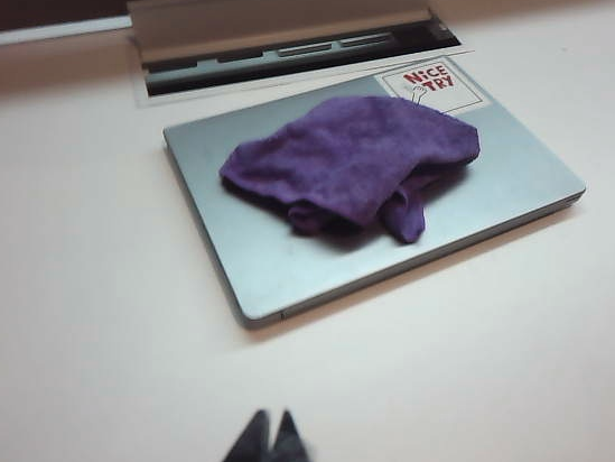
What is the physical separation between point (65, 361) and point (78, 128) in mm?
249

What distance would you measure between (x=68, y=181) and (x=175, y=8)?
9.50 inches

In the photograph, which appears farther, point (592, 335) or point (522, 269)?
point (522, 269)

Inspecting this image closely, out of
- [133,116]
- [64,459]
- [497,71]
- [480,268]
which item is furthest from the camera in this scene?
[497,71]

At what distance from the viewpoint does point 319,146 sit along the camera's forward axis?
421mm

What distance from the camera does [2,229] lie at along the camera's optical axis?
17.00 inches

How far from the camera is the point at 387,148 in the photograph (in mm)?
405

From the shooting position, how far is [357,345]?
374 mm

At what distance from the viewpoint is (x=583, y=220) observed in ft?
1.498

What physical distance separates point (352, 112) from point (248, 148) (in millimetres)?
94

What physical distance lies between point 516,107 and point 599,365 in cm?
30.2

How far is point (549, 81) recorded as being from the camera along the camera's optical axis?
1.931 feet

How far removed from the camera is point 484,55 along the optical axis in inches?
24.35

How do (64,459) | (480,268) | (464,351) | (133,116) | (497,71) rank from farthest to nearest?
(497,71) > (133,116) > (480,268) > (464,351) > (64,459)

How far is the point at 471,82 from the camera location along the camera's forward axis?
21.70 inches

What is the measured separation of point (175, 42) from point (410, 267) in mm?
393

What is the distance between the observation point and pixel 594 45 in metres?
0.639

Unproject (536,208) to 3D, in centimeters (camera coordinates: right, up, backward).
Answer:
(19.8, 2.0, -43.7)

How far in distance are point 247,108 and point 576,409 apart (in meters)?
0.383

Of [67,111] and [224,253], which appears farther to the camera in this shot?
[67,111]

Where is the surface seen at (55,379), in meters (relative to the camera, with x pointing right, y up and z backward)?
(-0.171, -0.101, -0.353)

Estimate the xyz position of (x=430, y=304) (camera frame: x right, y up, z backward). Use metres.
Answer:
(0.097, -0.058, -0.398)
